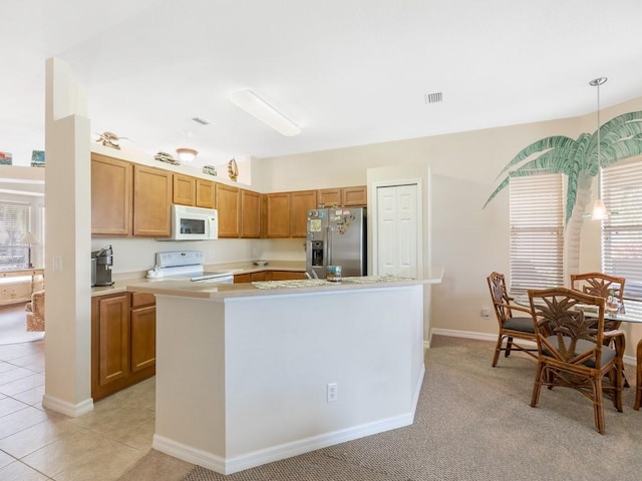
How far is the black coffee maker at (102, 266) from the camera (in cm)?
291.2
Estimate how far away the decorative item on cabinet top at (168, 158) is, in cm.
379.1
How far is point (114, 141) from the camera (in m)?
3.12
